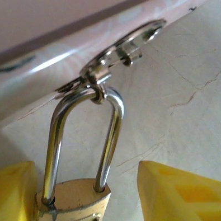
How do I reposition the tool tip sideways and up or down so it's aimed at the padlock at pixel x=73, y=201? Answer in a sentence.

Jog 0.5 cm to the left and 0.1 cm down.

